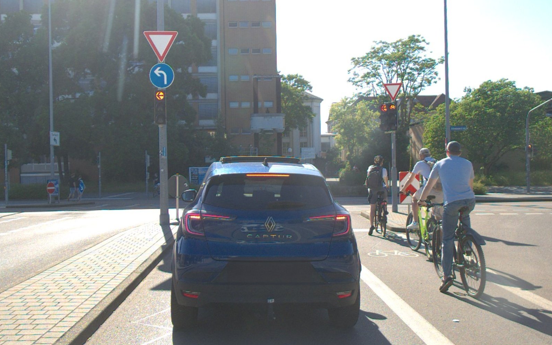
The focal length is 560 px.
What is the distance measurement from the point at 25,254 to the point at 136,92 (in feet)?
137

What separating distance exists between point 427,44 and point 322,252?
228ft

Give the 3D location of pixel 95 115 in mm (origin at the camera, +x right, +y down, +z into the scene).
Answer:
(-16093, -4806, 49494)

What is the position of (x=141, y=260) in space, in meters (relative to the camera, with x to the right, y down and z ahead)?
(-2.01, 1.26, 8.34)

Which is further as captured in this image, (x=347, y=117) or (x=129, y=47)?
(x=347, y=117)

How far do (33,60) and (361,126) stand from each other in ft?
139

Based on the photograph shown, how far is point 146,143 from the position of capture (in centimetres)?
5137

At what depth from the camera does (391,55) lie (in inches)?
2681

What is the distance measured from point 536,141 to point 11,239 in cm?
3900

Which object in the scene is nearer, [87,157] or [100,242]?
[100,242]

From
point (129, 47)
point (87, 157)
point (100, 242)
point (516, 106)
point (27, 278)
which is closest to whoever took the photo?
point (27, 278)

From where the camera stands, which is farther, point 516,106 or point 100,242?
point 516,106

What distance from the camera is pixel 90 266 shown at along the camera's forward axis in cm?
788

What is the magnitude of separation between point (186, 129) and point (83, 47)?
17586 millimetres

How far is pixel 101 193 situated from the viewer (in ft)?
144

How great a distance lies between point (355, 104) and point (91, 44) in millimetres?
34624

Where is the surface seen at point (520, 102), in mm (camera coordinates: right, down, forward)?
(18143, -4967, 41953)

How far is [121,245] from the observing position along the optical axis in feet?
32.6

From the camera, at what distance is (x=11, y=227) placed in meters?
15.6

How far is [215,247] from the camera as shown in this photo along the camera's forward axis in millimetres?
4874

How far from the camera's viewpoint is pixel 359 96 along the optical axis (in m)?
70.3

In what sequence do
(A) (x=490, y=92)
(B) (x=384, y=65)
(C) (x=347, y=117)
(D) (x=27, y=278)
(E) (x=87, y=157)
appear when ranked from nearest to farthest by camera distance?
(D) (x=27, y=278) → (A) (x=490, y=92) → (E) (x=87, y=157) → (B) (x=384, y=65) → (C) (x=347, y=117)

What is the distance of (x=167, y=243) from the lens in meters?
10.3
